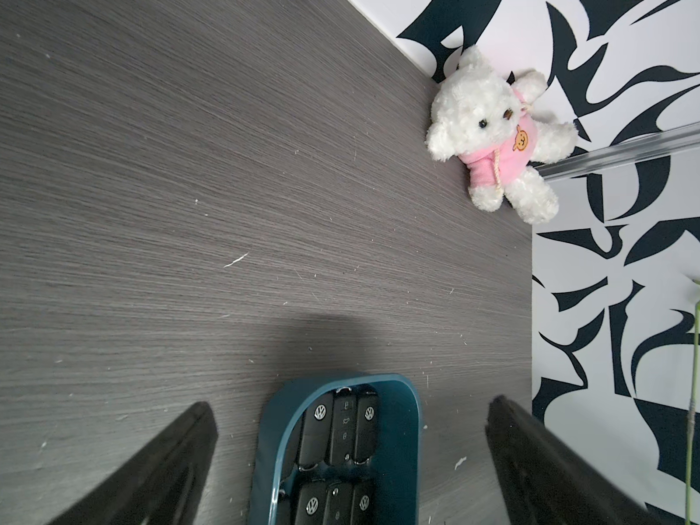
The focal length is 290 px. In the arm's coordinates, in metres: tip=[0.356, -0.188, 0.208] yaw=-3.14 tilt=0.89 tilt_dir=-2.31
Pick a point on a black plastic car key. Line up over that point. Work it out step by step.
Black plastic car key: pixel (339, 491)
Spot straight below the gripper: (197, 347)
Error right in the picture ≈ 0.132 m
Error up in the picture ≈ -0.138 m
Picture right, in the arm's axes = (cos(yaw), sin(yaw)) = (cos(-3.14), sin(-3.14)) = (-1.000, -0.002)
Picture up, in the arm's axes = (-sin(yaw), cos(yaw)) = (0.002, -1.000)
Move = error right * picture right + error up * picture up = 0.132 * (-1.000, -0.002) + (-0.138) * (0.002, -1.000) = (-0.132, 0.138) m
New position = tip + move = (0.356, -0.188) + (-0.132, 0.138) = (0.224, -0.050) m
Distance to move = sqrt((-0.132)^2 + 0.138^2) = 0.191 m
Already lined up (within 0.02 m)? 0.191 >= 0.02, so no
